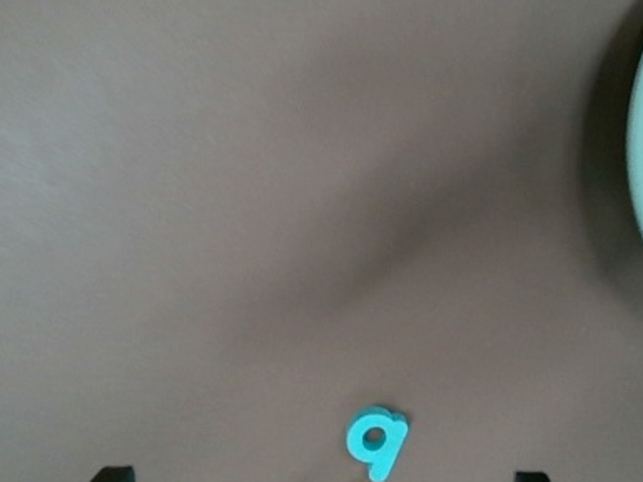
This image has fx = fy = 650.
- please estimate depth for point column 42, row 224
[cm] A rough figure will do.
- About 26 centimetres
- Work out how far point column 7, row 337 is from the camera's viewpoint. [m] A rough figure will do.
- About 0.27 metres
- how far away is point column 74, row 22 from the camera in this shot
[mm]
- About 242 millimetres
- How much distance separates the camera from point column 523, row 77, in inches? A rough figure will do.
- About 10 inches
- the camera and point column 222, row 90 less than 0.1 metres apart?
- No
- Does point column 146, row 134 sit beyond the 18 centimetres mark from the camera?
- Yes
